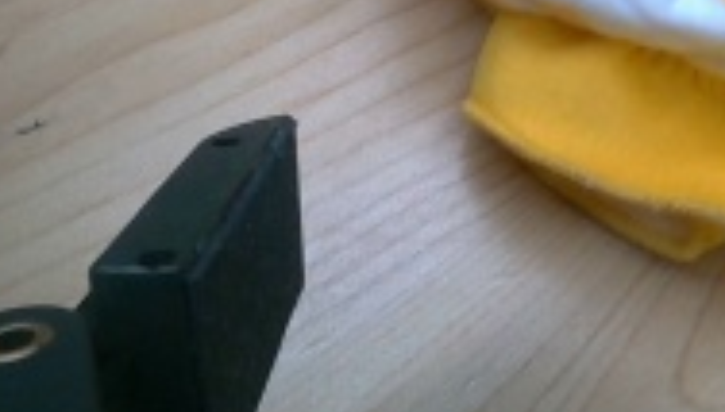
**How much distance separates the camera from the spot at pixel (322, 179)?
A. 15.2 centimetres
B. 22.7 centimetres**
A.

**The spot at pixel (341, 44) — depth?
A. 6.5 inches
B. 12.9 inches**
A.

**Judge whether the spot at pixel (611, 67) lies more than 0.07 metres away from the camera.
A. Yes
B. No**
A.

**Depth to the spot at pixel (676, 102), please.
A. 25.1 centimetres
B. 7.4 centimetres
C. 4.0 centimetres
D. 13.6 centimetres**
D.

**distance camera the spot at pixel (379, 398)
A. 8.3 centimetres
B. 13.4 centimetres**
B.

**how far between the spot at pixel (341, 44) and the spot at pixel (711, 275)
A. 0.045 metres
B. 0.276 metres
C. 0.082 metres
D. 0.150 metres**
C.

